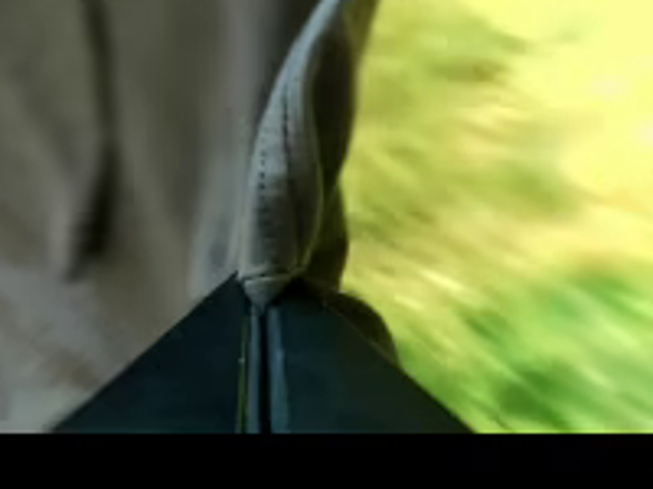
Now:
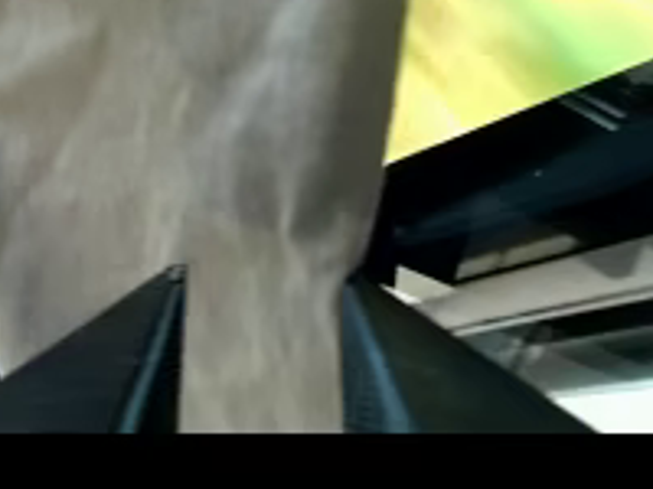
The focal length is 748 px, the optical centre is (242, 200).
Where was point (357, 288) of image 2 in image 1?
on the gripper
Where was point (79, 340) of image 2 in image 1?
on the gripper
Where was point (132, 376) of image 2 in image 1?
on the gripper
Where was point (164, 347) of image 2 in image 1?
on the gripper
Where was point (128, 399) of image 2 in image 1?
on the gripper
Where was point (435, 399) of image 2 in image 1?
on the gripper
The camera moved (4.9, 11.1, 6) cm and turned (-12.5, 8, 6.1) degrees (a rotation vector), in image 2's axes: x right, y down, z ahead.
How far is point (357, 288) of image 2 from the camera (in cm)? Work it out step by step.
In image 1: it moves with the camera, so can't triangulate
Estimated depth ≈ 15.1 cm
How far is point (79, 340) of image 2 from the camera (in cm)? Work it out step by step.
In image 1: it moves with the camera, so can't triangulate
Estimated depth ≈ 12.4 cm
